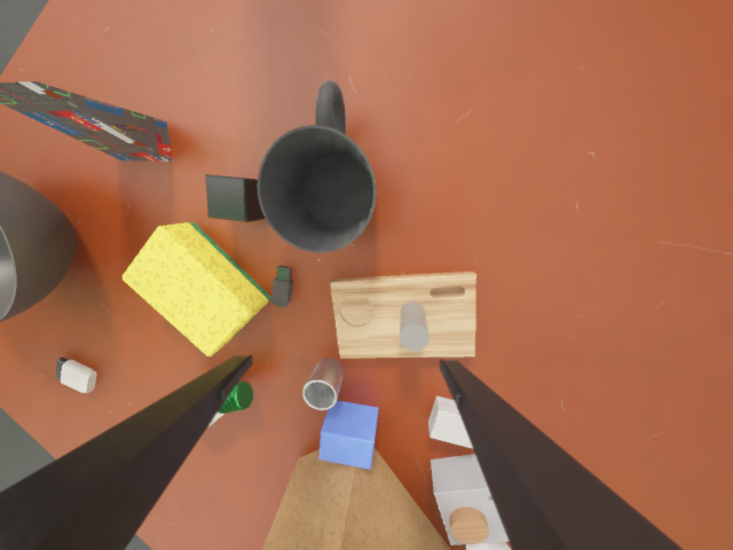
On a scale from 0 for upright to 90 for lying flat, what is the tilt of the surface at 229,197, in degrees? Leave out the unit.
90
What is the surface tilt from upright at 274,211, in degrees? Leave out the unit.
5
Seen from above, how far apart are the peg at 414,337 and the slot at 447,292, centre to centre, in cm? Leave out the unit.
3.4
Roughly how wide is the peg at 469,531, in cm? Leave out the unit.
3.3
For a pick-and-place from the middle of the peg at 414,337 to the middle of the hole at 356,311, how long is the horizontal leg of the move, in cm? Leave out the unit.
4.8
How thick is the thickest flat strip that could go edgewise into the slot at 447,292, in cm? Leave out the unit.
0.9
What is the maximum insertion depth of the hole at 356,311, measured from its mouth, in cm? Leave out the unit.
0.3
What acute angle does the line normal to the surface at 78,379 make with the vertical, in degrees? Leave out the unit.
2
